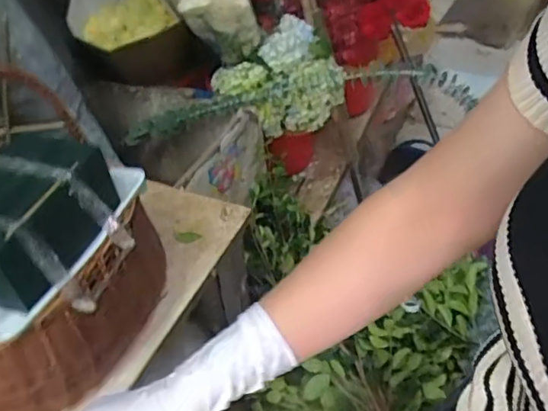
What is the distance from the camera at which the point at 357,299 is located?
0.422 metres

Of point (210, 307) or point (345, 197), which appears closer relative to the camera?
point (210, 307)

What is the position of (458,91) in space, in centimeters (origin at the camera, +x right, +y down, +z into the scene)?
(81.2, -49.6, 247.3)

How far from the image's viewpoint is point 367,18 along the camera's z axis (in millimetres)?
1258

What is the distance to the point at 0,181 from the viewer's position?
1.817 ft

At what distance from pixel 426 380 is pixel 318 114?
0.566m

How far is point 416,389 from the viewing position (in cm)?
92.9

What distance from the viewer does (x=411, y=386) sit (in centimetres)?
92.6

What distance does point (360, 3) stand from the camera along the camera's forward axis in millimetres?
1345

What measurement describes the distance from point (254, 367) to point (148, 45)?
0.956m

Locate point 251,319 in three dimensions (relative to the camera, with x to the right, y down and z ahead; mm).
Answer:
(-17, 88, 436)

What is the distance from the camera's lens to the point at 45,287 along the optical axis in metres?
0.507

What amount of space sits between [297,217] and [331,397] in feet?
1.272

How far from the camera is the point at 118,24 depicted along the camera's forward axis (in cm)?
126.9

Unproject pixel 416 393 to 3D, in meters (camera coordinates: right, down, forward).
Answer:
(0.237, 0.310, 0.924)

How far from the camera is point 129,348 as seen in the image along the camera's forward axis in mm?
629

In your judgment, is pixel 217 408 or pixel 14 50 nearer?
pixel 217 408

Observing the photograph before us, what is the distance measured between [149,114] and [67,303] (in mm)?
829

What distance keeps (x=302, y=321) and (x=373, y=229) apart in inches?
3.39

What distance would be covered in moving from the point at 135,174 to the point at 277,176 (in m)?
0.613

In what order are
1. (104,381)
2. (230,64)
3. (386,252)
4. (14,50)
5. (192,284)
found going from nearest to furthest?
(386,252) → (104,381) → (192,284) → (14,50) → (230,64)

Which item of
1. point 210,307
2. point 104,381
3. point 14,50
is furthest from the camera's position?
point 14,50

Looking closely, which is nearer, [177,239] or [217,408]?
[217,408]
